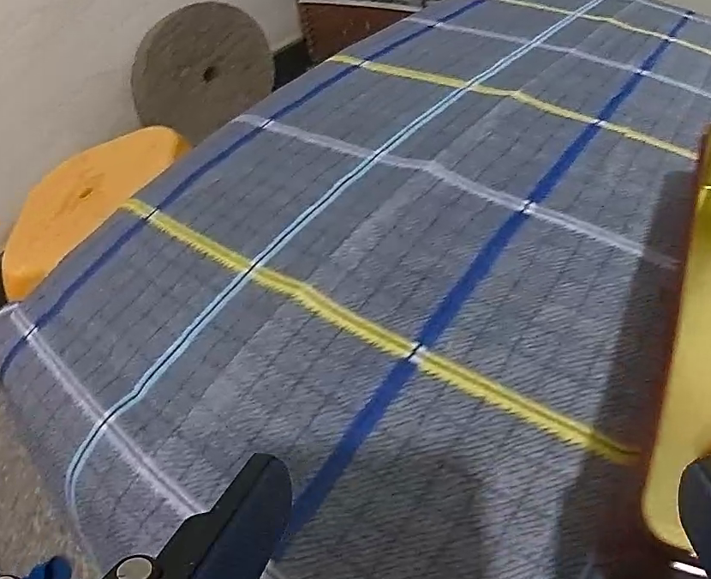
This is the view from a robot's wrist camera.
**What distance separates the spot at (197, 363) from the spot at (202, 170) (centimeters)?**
About 16.3 cm.

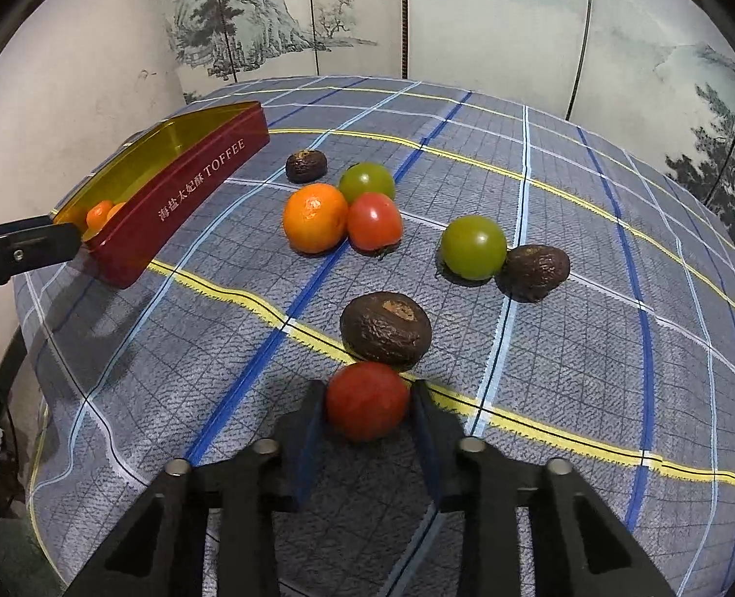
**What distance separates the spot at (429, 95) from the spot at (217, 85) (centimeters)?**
About 144.6 cm.

